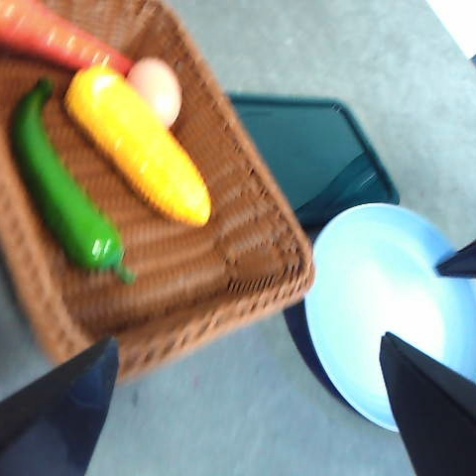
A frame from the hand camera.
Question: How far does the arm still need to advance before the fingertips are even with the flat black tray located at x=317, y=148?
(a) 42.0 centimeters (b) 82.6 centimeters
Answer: (a) 42.0 centimeters

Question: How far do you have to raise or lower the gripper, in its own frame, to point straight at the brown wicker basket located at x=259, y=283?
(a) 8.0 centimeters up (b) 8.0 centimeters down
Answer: (b) 8.0 centimeters down

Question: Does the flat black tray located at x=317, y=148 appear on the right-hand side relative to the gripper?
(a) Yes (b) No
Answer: (a) Yes

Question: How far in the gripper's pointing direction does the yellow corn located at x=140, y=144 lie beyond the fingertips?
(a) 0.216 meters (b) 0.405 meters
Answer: (a) 0.216 meters

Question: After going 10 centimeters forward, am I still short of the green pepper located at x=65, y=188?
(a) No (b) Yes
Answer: (b) Yes

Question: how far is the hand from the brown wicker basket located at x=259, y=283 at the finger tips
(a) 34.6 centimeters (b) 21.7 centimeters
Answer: (b) 21.7 centimeters

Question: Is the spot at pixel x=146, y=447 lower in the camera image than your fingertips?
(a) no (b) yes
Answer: (b) yes

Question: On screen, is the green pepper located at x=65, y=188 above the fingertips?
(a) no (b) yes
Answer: (b) yes

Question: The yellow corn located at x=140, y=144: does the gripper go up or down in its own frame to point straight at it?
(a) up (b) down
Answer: (a) up

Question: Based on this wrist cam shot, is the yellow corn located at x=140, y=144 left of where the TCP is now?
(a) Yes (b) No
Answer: (a) Yes

